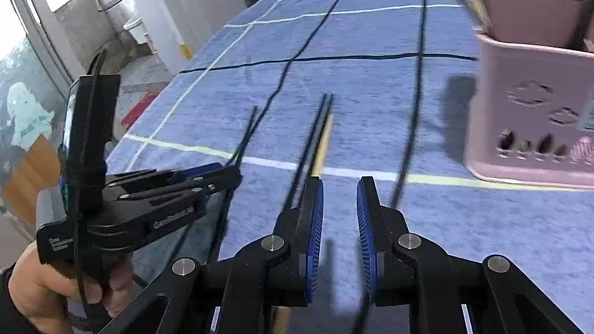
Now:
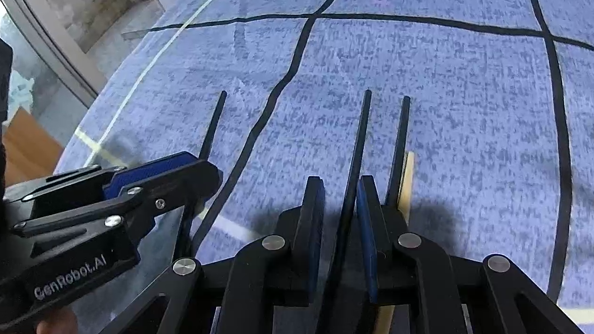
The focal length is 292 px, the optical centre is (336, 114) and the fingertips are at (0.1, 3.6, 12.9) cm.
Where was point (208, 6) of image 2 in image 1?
[223, 57]
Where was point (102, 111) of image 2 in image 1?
[142, 129]
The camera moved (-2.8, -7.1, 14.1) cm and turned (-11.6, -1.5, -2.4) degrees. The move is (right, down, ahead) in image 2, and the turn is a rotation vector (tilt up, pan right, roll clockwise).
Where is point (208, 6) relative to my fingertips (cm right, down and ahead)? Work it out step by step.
Same point in image 1: (223, 57)
Lens distortion: too large to triangulate
Depth by eye ≈ 28.5 cm
Right of the camera ≈ -14.2 cm
Down from the camera ≈ -12.0 cm
From the fingertips = (right, down, depth) - fingertips = (-14.2, -12.0, 28.5) - (0.1, 3.6, 12.9) = (-14.3, -15.6, 15.6) cm
Between the fingers? no
